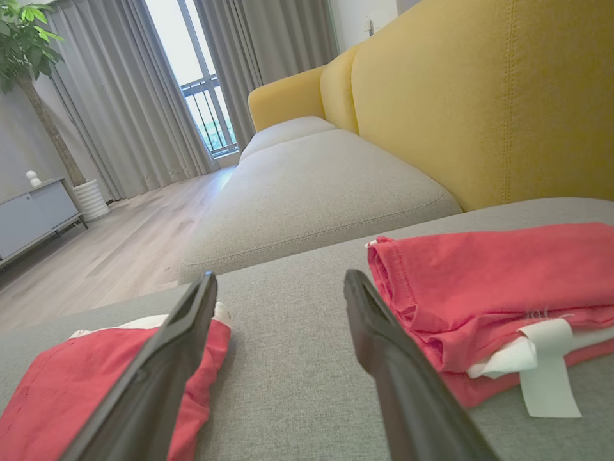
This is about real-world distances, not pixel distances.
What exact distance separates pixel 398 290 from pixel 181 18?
159.10 inches

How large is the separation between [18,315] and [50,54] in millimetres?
2376

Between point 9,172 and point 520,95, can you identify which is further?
point 9,172

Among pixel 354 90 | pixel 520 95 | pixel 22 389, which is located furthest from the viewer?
pixel 354 90

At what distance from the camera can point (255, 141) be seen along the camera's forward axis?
2.096 m

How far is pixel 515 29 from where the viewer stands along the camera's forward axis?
1.473 feet

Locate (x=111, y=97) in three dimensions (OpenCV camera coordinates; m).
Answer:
(-2.137, -1.460, 3.343)

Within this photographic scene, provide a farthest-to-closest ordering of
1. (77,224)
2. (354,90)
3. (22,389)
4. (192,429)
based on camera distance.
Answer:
(77,224)
(354,90)
(22,389)
(192,429)

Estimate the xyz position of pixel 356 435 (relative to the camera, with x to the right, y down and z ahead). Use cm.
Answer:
(2.9, 11.8, 17.5)

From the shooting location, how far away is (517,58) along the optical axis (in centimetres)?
45.7

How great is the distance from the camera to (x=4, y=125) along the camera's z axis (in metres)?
2.496

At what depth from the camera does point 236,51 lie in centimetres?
329.3

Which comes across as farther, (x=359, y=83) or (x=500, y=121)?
(x=359, y=83)

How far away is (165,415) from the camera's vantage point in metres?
0.062

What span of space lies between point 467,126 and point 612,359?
457mm

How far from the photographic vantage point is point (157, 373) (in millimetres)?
65

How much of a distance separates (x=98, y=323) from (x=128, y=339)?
0.590ft

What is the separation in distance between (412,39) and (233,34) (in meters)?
3.101

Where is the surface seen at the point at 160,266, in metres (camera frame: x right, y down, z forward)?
(-0.726, 0.175, 1.496)

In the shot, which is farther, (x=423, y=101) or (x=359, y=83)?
(x=359, y=83)

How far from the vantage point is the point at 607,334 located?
0.188m

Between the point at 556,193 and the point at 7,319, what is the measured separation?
6.946ft

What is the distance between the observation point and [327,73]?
2.087 m
